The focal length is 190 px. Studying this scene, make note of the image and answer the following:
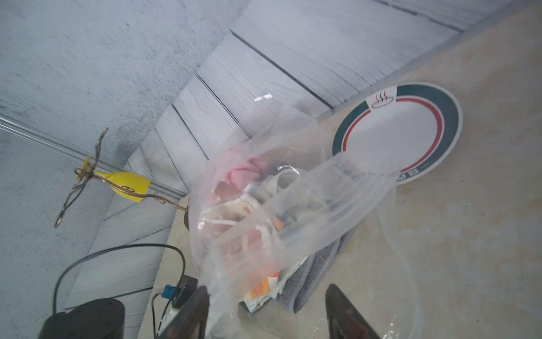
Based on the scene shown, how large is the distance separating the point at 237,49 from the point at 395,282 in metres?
0.45

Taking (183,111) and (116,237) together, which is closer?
(183,111)

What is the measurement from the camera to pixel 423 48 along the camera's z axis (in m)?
0.32

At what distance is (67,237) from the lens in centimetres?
59.1

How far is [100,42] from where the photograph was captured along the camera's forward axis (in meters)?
0.38

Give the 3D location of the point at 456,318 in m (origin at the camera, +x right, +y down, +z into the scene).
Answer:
(0.192, 0.134, 0.191)

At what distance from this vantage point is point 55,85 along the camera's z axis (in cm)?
45.7

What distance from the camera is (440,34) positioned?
0.30 metres

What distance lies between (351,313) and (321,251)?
246 mm

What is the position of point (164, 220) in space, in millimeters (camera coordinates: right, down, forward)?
(-427, 169, 788)

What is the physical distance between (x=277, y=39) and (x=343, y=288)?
1.340 feet

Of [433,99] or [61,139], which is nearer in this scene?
[433,99]

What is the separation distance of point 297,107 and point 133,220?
70.2 cm

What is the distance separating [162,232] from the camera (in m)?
0.77

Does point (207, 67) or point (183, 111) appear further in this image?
point (183, 111)

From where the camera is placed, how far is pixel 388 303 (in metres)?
0.23

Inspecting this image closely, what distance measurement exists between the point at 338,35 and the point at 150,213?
0.81 m

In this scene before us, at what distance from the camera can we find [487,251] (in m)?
0.20

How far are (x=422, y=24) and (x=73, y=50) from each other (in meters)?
0.66

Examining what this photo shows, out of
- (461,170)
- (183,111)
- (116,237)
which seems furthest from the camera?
(116,237)

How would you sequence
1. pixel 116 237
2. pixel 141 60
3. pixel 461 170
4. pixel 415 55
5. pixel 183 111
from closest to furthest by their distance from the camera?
pixel 461 170, pixel 415 55, pixel 141 60, pixel 183 111, pixel 116 237

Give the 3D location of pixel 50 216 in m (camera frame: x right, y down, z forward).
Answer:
(-0.659, 0.112, 0.574)

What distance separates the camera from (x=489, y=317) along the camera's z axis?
0.586 ft
